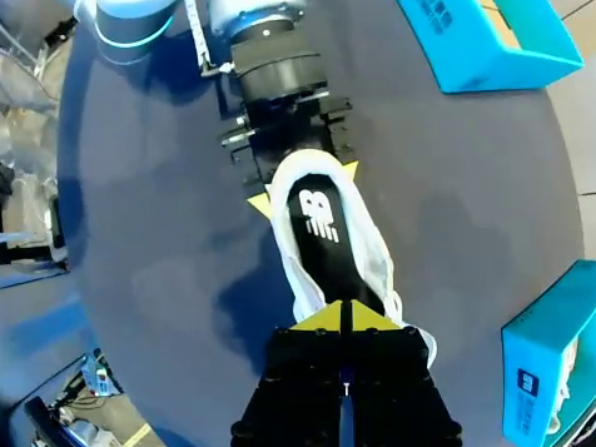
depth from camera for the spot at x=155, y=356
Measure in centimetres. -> 30.9 cm
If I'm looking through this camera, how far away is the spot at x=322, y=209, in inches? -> 10.7 in
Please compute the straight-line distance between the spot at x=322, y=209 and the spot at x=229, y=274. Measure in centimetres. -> 14.0 cm
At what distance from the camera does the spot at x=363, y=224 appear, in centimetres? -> 24.1 cm
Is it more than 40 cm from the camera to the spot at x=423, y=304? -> nope
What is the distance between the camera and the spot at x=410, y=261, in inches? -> 12.6 in
